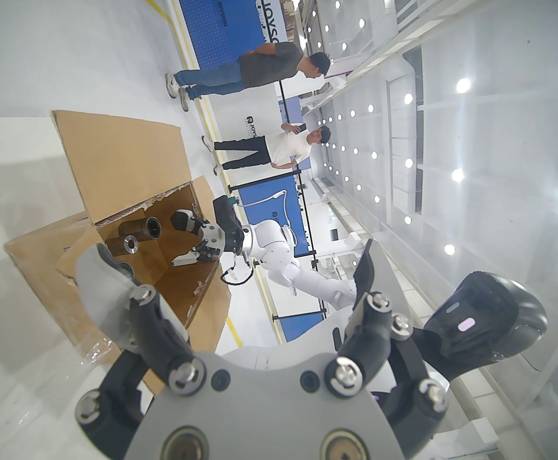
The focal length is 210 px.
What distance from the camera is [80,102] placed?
1.042m

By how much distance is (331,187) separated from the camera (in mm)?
6650

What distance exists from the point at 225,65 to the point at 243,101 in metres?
0.775

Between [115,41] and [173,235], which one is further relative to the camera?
[115,41]

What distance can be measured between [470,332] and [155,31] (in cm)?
309.3

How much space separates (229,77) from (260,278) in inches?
121.15

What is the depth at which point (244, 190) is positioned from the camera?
3.275 meters

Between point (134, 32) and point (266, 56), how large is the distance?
1128 mm

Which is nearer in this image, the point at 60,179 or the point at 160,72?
the point at 60,179

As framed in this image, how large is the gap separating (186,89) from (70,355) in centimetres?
259.6

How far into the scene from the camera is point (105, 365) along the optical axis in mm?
336

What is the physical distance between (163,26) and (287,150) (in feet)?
6.228

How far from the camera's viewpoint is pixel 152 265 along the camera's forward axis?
0.528m

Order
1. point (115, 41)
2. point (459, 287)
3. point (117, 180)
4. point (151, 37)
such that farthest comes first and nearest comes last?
point (151, 37), point (115, 41), point (459, 287), point (117, 180)

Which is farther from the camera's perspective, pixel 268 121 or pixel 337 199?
pixel 337 199

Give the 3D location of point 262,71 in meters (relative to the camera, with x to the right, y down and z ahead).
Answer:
(-0.040, -1.534, 1.917)

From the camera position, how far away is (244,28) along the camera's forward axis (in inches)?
92.40

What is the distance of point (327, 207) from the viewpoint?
6.284m

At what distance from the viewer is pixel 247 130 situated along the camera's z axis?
112.34 inches

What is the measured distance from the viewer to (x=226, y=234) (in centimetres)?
45.8

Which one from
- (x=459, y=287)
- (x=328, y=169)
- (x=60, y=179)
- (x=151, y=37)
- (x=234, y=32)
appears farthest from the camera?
(x=328, y=169)

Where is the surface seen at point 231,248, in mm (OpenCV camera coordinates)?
(-79, 34, 465)

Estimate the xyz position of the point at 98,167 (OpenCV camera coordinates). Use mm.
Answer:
(-195, -77, 233)
